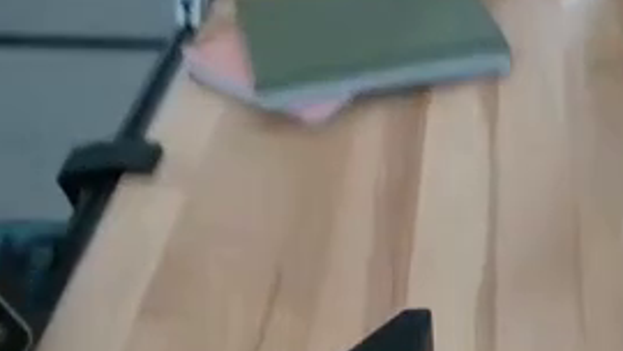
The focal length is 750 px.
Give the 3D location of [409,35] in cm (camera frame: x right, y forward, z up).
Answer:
(6.9, 51.5, 9.6)

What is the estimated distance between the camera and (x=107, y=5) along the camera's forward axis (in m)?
2.201

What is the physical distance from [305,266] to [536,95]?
0.193 metres

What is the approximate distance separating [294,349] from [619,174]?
0.692ft

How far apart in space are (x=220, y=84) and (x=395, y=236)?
0.180 metres

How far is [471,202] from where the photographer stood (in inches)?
16.40

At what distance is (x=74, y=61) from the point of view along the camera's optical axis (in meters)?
2.012

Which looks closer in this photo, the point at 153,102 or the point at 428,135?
the point at 428,135

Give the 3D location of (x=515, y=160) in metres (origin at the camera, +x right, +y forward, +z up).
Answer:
(0.122, 0.434, 0.009)

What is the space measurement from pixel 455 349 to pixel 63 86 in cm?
173.2

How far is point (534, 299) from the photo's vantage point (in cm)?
36.1

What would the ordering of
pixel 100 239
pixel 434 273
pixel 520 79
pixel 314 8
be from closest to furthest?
pixel 434 273
pixel 100 239
pixel 520 79
pixel 314 8

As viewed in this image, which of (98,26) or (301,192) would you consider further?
(98,26)

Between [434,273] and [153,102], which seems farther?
[153,102]

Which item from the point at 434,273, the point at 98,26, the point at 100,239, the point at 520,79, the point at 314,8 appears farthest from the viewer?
the point at 98,26

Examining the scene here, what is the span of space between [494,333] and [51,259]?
0.788 feet

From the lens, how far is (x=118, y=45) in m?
2.050

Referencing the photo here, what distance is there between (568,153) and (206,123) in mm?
229

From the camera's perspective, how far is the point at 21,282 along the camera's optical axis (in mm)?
402

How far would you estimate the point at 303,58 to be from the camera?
506 millimetres

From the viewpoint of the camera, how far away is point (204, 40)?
1.838 ft

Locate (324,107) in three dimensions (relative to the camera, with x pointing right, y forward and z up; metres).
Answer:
(0.010, 0.487, 0.043)

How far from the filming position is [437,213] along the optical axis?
16.28 inches
